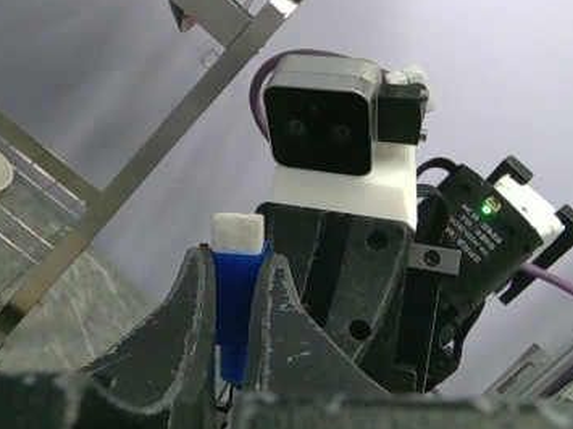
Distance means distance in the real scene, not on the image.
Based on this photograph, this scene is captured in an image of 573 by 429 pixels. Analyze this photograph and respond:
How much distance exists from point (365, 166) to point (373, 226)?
1.30 inches

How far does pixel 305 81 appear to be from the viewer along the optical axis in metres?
0.23

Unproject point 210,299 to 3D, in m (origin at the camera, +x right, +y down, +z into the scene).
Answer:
(-0.013, 0.015, 0.111)

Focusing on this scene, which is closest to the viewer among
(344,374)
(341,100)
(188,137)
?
(344,374)

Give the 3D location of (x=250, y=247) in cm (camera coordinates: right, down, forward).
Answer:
(-0.8, 0.7, 14.3)

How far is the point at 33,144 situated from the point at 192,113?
1.229 feet

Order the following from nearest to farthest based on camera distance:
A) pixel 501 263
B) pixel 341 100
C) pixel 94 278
pixel 341 100 < pixel 501 263 < pixel 94 278

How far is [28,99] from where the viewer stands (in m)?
0.88

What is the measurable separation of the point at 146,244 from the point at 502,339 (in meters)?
0.52

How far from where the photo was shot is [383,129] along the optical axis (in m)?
0.24

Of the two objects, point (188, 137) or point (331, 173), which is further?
point (188, 137)

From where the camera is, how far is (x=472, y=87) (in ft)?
2.71

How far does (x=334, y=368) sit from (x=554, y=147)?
832 mm

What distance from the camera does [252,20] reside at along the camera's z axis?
49.1cm

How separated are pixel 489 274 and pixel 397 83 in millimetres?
102

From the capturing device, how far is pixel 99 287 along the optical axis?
0.77 m

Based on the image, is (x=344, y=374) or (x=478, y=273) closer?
(x=344, y=374)

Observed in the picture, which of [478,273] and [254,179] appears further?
[254,179]

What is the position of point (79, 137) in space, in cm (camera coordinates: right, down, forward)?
(-29.2, -10.8, 88.3)

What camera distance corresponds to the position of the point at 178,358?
0.09 meters

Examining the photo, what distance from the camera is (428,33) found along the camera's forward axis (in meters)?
0.82

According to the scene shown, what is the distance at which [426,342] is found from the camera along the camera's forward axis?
238 millimetres

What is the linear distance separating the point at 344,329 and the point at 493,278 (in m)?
0.11
